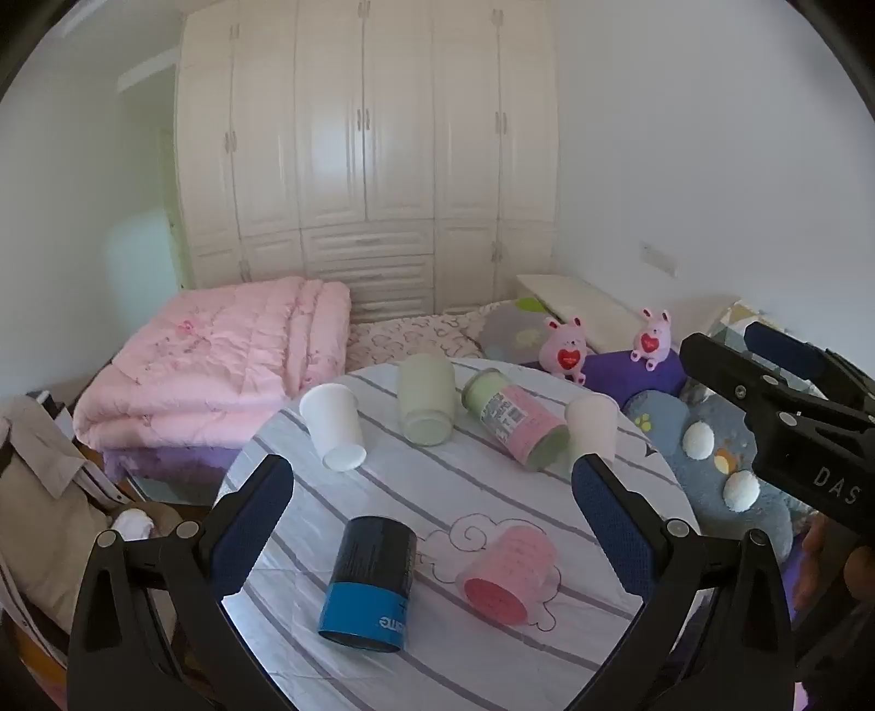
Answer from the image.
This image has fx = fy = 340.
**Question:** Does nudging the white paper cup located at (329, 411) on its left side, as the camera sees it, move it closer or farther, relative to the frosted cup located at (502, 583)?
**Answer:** closer

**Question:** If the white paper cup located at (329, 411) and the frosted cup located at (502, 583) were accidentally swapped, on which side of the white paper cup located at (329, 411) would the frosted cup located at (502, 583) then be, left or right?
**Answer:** left

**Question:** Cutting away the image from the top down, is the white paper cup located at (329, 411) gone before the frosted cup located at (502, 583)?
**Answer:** yes

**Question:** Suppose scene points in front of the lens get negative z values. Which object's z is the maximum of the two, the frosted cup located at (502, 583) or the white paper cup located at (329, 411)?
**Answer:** the frosted cup

